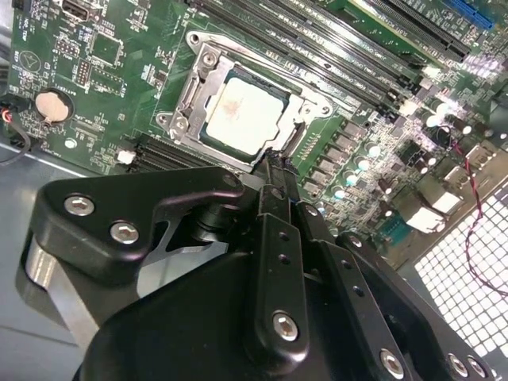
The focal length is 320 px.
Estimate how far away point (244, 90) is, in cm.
19.4
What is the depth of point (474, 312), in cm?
18.7
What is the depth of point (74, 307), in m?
0.065
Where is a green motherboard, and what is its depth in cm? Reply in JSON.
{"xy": [401, 69], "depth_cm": 19.4}
